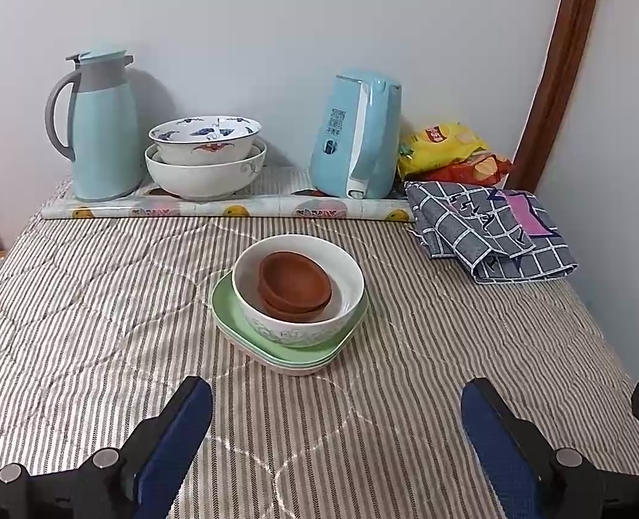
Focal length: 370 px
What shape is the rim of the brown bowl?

round

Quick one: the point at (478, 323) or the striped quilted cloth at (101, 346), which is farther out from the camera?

The point at (478, 323)

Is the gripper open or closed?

it is open

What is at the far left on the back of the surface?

a light blue jug

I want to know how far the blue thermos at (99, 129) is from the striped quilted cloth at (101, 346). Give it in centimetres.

About 33.6 centimeters

